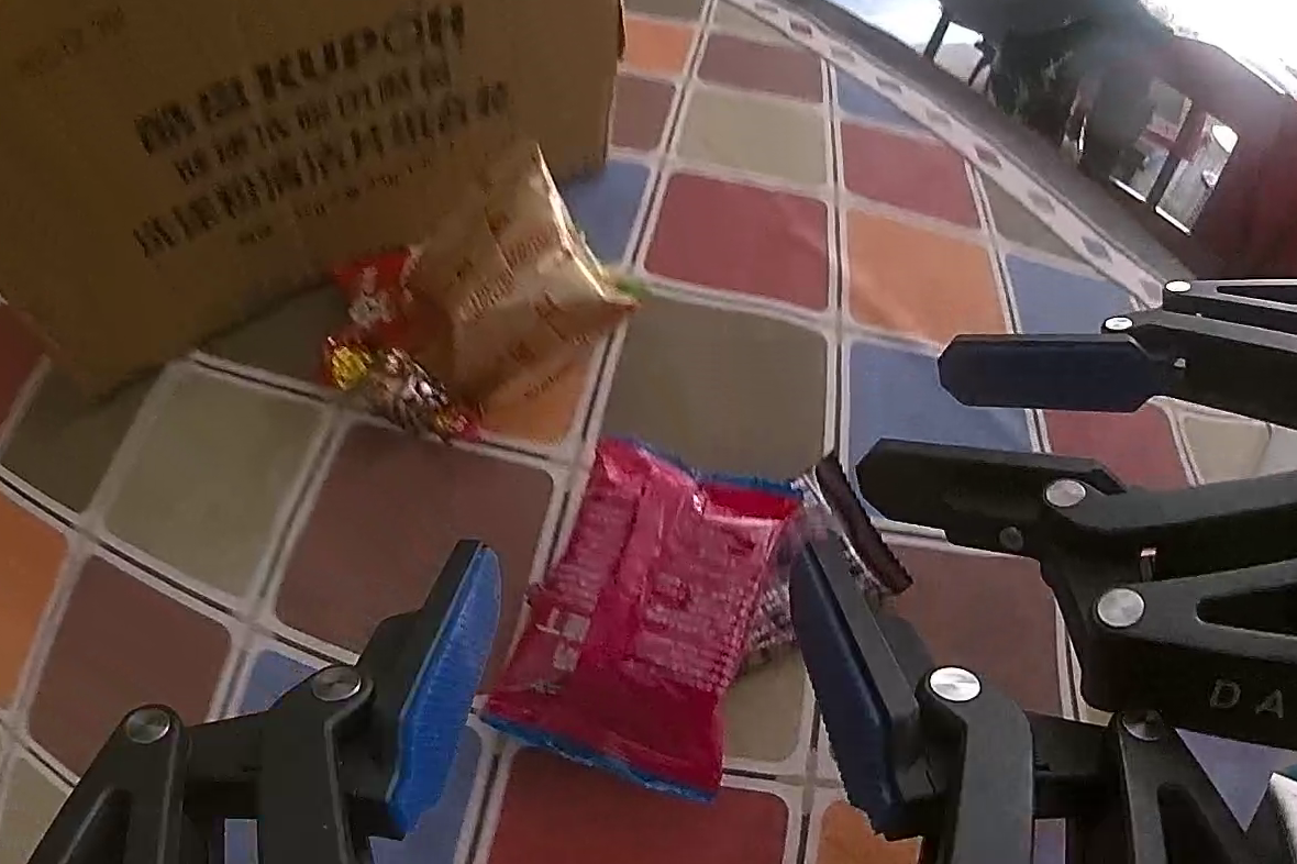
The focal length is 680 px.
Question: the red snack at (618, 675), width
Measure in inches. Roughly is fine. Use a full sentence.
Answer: Side to side, the width of the red snack at (618, 675) is about 2in.

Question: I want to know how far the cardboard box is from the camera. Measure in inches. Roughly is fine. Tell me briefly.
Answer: The scene depth at the cardboard box is 6in.

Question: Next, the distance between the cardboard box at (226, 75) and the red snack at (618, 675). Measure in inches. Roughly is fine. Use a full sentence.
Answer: distance from the cardboard box at (226, 75) to the red snack at (618, 675) is roughly 7in

